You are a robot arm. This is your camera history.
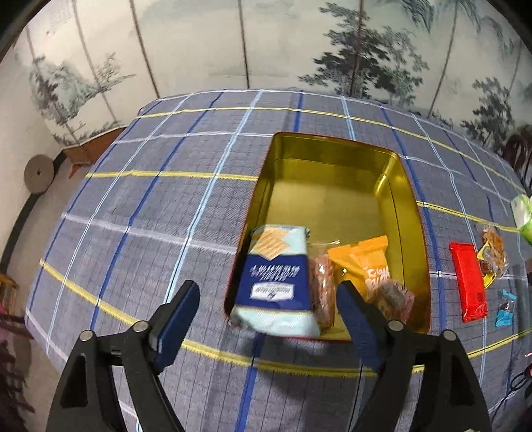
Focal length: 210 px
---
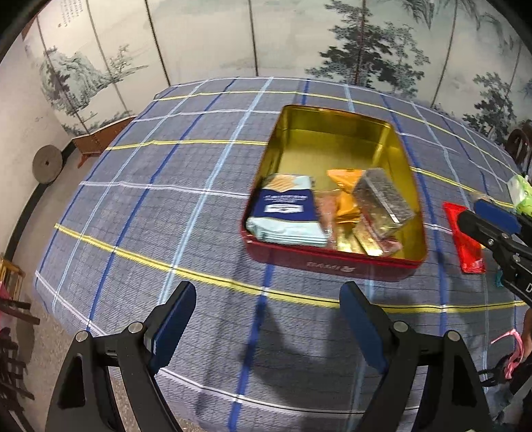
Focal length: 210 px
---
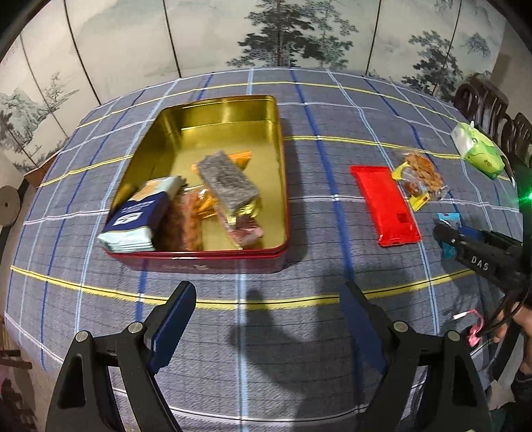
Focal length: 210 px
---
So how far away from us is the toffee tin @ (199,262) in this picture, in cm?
15.7 centimeters.
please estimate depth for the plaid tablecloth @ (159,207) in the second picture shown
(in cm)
25.8 centimeters.
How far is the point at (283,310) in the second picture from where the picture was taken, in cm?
17.9 centimeters.
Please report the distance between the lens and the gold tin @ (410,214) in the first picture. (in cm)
19.6 centimeters.
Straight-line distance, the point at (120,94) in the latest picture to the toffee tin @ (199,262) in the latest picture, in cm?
119.3 centimeters.
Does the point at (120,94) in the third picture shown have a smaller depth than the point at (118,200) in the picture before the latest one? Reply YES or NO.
NO.
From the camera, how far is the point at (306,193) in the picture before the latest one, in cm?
20.0 centimeters.
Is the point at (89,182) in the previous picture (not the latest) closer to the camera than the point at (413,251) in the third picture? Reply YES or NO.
NO.
